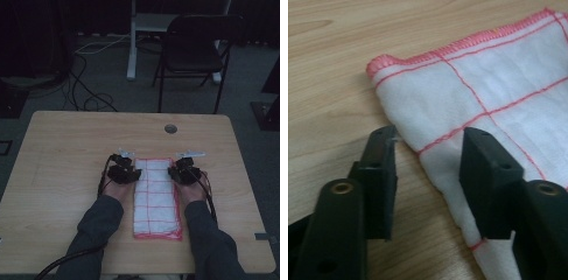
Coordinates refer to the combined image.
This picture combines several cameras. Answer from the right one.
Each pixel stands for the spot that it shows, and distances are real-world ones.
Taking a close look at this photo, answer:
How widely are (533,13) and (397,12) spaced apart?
10.3cm

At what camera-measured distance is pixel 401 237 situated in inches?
3.91

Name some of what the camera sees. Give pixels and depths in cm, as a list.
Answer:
- cloth (520, 88): 13.4 cm

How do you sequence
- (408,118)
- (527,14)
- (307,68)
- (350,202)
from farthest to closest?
1. (527,14)
2. (307,68)
3. (408,118)
4. (350,202)

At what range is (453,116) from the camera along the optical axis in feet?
0.35

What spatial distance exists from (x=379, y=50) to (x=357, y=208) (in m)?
0.10

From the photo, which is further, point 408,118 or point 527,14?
point 527,14

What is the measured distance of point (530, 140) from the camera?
11.4cm

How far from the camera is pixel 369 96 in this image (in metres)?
0.12

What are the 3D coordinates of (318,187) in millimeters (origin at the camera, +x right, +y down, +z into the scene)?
(-44, 19, 99)

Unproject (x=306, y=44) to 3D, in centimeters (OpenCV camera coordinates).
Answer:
(-6.4, -5.0, 12.8)

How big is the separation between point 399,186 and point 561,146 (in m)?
0.07

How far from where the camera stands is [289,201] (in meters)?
0.09

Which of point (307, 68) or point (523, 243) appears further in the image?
point (307, 68)

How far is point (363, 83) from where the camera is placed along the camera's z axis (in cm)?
12.6

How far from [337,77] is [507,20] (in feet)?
0.41

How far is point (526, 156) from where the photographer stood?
0.352 feet

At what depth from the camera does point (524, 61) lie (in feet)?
0.48
